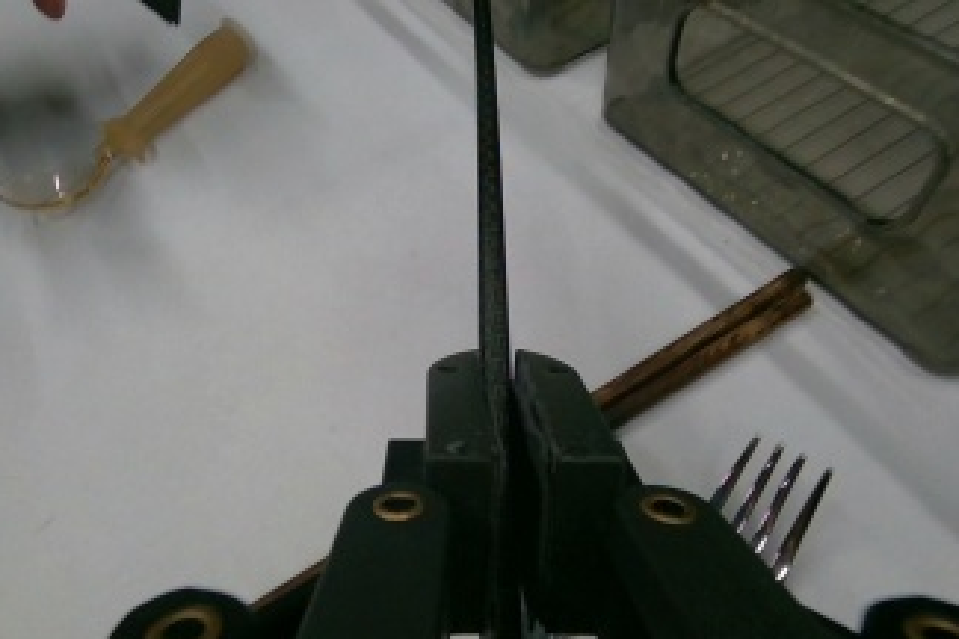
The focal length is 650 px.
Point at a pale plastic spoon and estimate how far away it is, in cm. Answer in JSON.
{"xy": [51, 190], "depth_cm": 26.0}
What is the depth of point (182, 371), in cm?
21.3
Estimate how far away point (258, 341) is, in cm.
21.5
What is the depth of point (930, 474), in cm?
16.2
